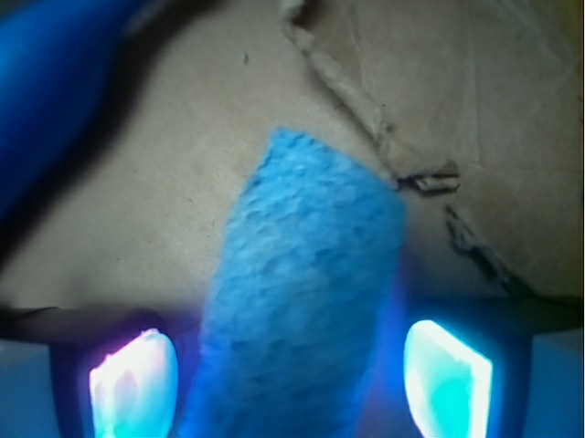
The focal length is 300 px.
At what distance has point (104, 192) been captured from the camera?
0.252 ft

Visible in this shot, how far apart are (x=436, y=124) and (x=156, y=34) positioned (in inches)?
3.00

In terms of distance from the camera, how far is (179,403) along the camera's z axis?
6.9cm

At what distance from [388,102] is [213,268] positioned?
55 mm

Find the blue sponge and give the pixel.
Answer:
(305,273)

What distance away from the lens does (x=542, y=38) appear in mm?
64

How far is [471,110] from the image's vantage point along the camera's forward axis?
0.065 m

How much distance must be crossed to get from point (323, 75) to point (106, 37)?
0.051 m

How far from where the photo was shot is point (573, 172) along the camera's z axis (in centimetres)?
6.0

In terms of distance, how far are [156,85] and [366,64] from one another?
0.053m

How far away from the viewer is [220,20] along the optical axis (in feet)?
0.254

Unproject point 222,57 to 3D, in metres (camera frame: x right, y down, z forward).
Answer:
(-0.014, -0.043, 0.076)

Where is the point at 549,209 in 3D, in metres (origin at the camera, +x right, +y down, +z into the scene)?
(0.059, -0.003, 0.060)

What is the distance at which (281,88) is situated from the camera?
7.3 cm

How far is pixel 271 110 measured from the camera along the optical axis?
0.237 ft
